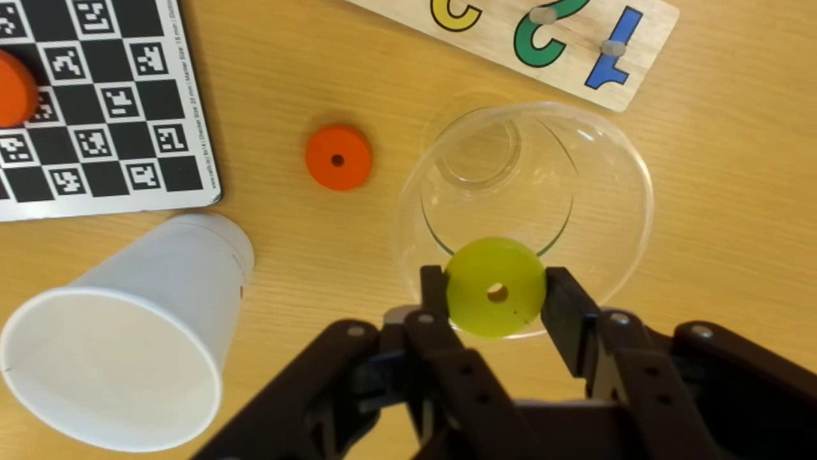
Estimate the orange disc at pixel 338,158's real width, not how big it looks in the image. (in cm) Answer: About 3.6 cm.
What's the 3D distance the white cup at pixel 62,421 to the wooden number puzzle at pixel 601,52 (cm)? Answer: About 30.6 cm.
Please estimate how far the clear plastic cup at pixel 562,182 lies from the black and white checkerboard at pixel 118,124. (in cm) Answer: About 24.7 cm.
